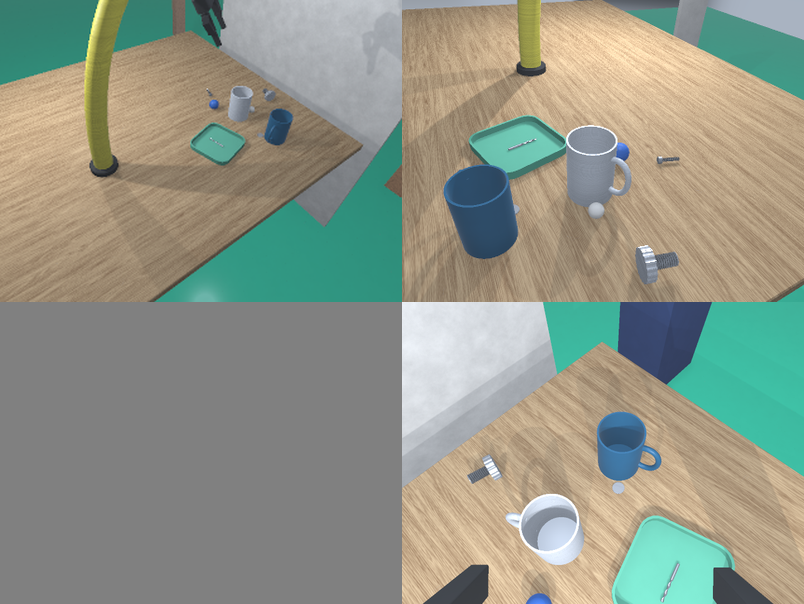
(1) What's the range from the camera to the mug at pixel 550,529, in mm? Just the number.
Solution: 497
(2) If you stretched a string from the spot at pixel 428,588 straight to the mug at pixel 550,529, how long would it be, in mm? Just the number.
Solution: 207
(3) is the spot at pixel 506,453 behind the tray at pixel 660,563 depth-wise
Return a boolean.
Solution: true
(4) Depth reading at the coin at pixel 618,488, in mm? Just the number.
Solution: 534
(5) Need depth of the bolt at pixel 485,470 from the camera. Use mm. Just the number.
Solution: 522
